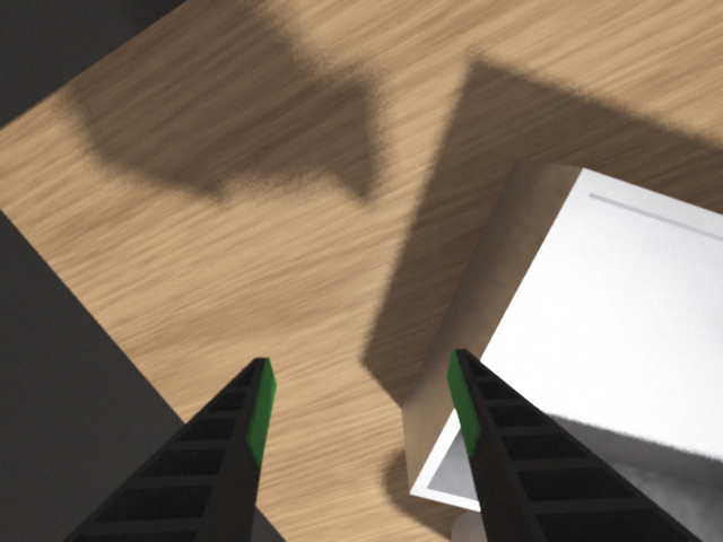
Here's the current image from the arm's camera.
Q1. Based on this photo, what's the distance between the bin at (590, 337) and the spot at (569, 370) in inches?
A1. 1.0 inches

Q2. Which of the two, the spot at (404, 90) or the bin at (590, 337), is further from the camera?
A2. the bin at (590, 337)

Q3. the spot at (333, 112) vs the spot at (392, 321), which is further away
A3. the spot at (392, 321)

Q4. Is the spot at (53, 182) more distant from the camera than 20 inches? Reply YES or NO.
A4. NO

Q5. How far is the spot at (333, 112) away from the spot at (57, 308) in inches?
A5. 52.0 inches

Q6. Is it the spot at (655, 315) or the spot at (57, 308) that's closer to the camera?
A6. the spot at (655, 315)

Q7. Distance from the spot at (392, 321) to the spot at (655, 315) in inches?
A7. 5.7 inches

